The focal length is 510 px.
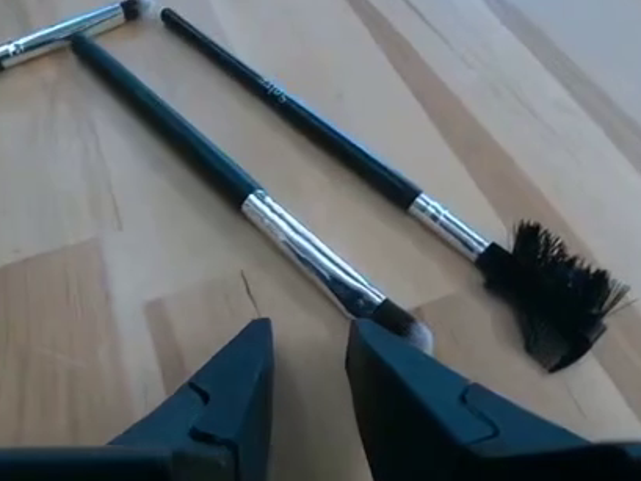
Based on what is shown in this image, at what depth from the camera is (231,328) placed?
0.11 meters

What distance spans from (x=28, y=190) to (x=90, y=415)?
0.07 m

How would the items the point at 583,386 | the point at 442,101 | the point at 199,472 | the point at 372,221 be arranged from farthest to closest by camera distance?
the point at 442,101 > the point at 372,221 > the point at 583,386 > the point at 199,472

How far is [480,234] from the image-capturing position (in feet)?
0.41

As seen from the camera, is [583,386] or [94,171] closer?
[583,386]

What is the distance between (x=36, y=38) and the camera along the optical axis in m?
0.15

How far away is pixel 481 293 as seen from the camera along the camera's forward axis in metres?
0.12

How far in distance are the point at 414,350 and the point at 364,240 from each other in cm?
3.9

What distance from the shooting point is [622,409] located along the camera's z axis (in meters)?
0.10

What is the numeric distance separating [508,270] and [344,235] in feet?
0.12

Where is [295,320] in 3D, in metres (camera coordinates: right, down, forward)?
(-0.006, 0.018, 0.115)

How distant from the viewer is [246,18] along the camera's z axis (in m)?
0.17

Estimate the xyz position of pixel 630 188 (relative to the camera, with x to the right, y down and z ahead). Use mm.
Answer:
(75, -13, 132)

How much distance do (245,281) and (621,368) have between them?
81mm

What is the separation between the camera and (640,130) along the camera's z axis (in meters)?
0.14

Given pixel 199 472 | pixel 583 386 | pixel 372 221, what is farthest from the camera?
pixel 372 221

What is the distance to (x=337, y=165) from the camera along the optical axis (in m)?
0.14

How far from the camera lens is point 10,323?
0.370 ft

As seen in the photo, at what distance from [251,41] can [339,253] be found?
0.265 ft

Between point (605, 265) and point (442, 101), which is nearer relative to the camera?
point (605, 265)

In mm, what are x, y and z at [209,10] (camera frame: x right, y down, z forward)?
(-37, -77, 169)

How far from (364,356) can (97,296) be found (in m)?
0.07
